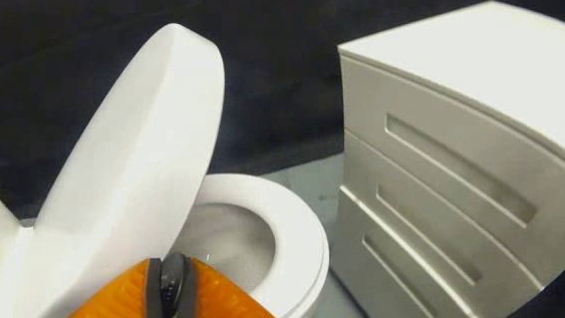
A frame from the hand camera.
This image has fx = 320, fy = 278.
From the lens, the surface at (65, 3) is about 657 millimeters away.
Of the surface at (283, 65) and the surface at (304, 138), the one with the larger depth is the surface at (304, 138).
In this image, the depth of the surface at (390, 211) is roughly 464 millimeters.
